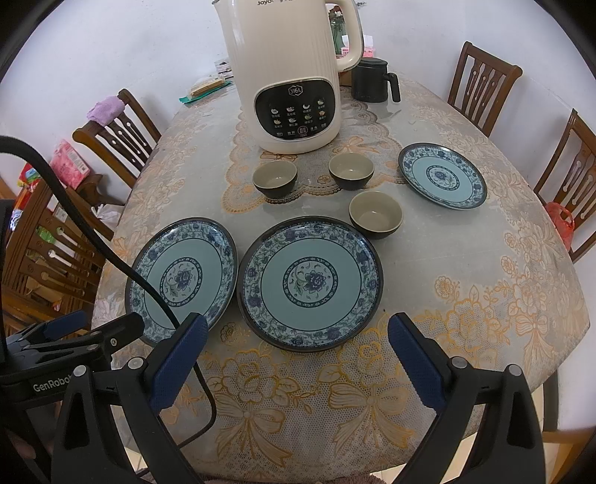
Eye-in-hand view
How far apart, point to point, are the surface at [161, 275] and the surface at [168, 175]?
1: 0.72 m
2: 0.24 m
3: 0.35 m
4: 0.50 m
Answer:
2
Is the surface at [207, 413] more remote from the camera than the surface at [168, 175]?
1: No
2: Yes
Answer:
1
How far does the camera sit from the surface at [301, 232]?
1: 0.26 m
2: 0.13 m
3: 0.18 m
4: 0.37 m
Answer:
1
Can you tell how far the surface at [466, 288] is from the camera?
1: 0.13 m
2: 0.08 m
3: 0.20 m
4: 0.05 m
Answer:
3
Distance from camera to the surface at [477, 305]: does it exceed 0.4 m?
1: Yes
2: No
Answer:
2
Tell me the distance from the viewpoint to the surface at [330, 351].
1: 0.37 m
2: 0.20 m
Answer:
2
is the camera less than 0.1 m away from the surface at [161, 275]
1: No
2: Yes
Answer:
1
